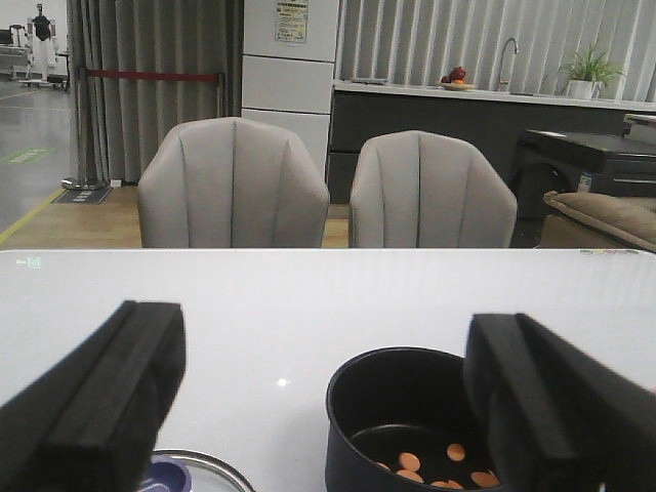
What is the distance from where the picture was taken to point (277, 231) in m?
1.354

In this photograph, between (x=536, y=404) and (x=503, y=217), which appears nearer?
(x=536, y=404)

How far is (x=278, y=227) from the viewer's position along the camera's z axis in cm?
135.1

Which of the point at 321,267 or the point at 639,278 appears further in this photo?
the point at 639,278

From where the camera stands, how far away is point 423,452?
0.462m

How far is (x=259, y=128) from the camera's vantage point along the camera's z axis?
1.381 metres

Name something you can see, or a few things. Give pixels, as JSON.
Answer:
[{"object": "lid", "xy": [194, 474]}]

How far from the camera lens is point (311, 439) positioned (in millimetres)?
470

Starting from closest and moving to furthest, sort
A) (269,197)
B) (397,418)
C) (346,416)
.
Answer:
(346,416) → (397,418) → (269,197)

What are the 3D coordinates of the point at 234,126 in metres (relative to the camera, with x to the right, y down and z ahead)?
(-0.259, -0.264, 1.376)

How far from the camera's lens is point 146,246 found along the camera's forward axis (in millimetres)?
1244

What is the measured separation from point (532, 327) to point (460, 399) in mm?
400

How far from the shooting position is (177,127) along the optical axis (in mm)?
1325

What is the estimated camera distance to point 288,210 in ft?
4.371

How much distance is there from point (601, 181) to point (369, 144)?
3.374 feet

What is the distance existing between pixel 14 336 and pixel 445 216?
1.100 metres

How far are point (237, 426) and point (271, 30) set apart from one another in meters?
2.788

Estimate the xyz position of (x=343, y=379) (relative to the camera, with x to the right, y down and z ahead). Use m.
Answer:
(0.013, 0.135, 0.436)
